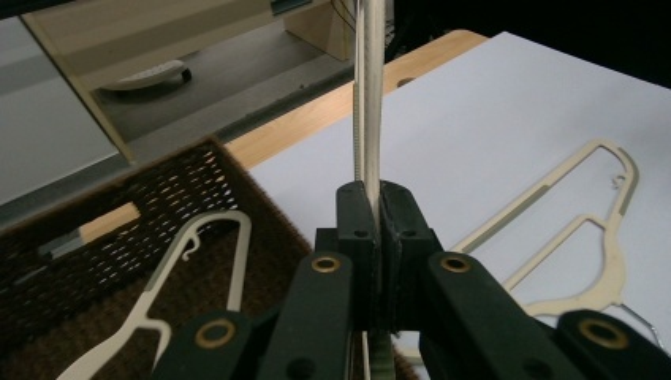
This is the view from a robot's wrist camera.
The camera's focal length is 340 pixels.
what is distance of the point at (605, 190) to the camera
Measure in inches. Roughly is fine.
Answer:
Maybe 16 in.
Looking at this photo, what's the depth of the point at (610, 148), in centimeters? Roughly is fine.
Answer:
I'd say 45 cm.
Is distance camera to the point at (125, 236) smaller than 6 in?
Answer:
No
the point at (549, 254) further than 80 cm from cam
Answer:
No
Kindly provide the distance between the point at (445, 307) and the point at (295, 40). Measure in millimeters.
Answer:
2188 mm
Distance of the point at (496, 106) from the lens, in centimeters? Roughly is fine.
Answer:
It's roughly 52 cm from the lens.
